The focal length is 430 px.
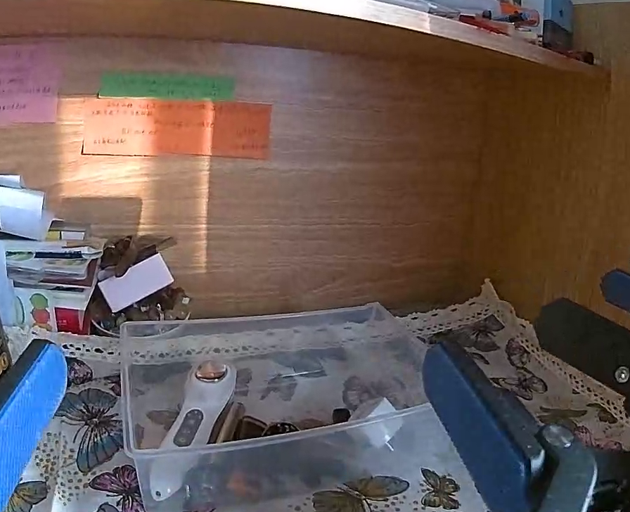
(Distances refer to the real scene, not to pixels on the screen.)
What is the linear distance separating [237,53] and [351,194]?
219 millimetres

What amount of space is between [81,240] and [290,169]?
9.61 inches

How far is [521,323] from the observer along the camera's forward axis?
49.7 cm

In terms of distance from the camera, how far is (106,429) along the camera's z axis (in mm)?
300

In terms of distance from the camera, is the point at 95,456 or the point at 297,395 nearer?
the point at 95,456

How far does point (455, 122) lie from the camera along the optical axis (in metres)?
0.547

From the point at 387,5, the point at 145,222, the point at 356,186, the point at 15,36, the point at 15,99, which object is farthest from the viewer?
the point at 356,186

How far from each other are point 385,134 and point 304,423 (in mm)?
348

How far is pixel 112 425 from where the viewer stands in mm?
307

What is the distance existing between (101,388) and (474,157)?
1.796 feet

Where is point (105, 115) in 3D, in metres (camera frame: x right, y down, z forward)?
(-0.212, -0.144, 0.389)

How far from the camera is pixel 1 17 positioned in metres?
0.220

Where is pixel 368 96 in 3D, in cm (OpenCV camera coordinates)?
(6.8, -18.9, 49.1)

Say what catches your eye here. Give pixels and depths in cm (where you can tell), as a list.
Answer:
- white plug adapter (380, 424): 28.0 cm
- clear plastic bin (176, 336)

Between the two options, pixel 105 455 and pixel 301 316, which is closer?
pixel 105 455

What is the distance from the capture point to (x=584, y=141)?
15.88 inches

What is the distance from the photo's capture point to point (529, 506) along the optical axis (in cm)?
6.2

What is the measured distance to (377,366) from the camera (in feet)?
1.501
